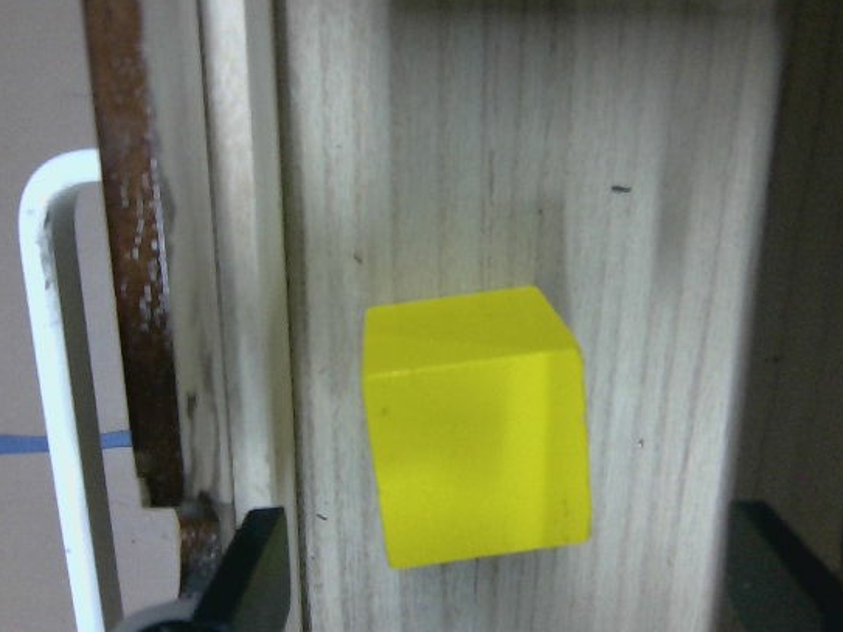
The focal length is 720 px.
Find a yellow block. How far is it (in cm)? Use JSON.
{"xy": [471, 376], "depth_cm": 15.8}
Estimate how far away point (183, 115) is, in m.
0.132
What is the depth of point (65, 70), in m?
0.292
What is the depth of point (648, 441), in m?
0.221
